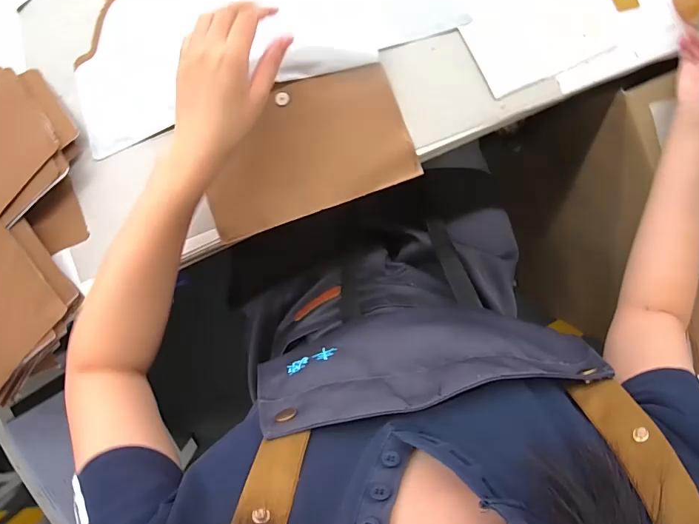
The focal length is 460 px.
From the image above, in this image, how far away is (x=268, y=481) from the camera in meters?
0.239

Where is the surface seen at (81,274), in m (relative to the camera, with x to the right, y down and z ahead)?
(-0.287, 0.019, 0.430)

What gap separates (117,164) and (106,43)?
5.41 inches

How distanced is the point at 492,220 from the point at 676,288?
28.3 cm

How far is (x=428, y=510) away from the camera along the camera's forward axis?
211mm

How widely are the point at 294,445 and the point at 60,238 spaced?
345 millimetres

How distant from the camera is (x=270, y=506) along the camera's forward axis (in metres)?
0.224

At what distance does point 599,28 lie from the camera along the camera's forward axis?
40.7 cm

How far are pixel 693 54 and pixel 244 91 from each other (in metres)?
0.519

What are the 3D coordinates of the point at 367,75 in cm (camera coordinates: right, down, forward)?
(1.8, -17.6, 40.7)

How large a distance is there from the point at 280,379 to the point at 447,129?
276 mm

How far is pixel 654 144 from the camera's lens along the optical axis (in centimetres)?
45.6

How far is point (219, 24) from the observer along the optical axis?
321mm

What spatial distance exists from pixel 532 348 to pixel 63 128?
18.69 inches

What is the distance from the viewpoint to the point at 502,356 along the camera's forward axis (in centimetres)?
29.3

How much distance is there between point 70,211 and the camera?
0.413m

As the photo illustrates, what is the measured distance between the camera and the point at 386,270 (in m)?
0.545

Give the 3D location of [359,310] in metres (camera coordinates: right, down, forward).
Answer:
(0.011, 0.051, 0.477)
